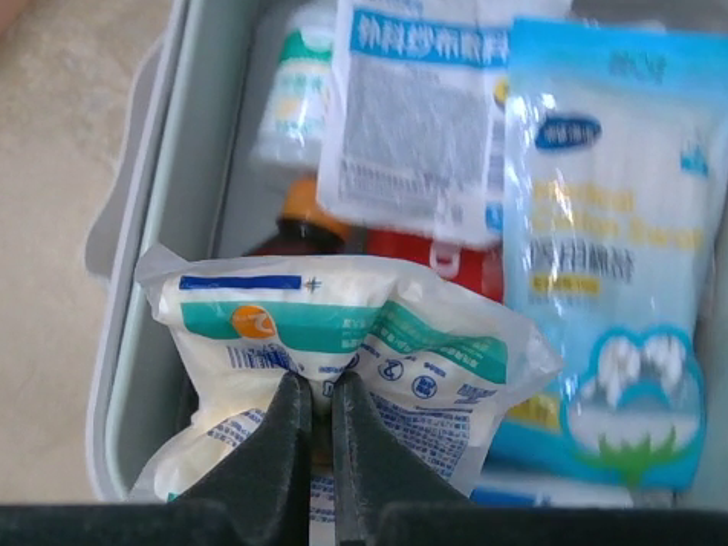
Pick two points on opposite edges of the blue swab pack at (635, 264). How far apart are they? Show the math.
Actual size: about 7.9 cm
Opposite edges: (502, 253), (709, 271)
Size in pixels = sqrt((709 - 502)^2 + (271 - 253)^2) = 208 px
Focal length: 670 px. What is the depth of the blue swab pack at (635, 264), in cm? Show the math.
Depth = focal length * actual size / size in pixels = 670 * 7.9 / 208 = 25.4 cm
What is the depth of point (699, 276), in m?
0.25
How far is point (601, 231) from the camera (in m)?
0.24
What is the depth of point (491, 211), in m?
0.26
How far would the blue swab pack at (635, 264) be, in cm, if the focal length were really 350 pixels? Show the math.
Depth = focal length * actual size / size in pixels = 350 * 7.9 / 208 = 13.3 cm
